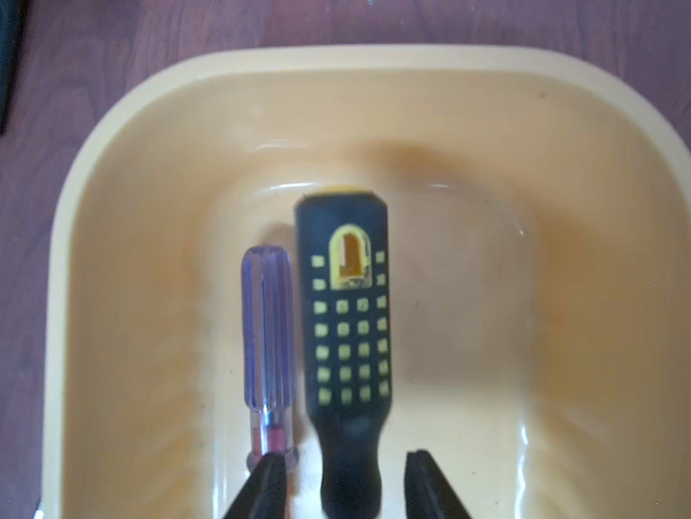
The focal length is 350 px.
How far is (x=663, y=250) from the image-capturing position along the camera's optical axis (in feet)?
0.295

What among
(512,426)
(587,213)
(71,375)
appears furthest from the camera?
(512,426)

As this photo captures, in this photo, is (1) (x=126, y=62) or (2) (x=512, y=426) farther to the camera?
(1) (x=126, y=62)

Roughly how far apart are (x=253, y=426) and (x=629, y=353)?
12.7cm

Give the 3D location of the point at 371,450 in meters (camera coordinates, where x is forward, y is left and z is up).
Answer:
(0.093, -0.007, -0.048)

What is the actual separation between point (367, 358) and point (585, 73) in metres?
0.080

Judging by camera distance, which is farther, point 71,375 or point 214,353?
point 214,353

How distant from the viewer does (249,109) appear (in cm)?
10.1

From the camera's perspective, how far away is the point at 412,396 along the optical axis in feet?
0.457

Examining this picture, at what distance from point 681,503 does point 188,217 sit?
16.0 centimetres

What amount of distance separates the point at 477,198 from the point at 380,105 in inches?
2.36

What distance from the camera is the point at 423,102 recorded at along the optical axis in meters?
0.097

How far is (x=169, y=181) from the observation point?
110mm

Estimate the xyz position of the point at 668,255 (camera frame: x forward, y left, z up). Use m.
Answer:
(0.088, -0.082, 0.001)

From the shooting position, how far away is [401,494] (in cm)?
13.9

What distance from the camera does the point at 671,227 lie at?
0.086m

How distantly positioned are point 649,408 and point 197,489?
0.155m

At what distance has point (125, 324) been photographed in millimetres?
105

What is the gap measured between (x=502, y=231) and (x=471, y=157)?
0.107ft

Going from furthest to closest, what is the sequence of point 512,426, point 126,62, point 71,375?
point 126,62
point 512,426
point 71,375

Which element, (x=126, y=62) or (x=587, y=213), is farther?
(x=126, y=62)

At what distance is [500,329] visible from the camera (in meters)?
0.137

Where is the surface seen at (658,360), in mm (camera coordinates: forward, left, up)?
(91, -83, -25)
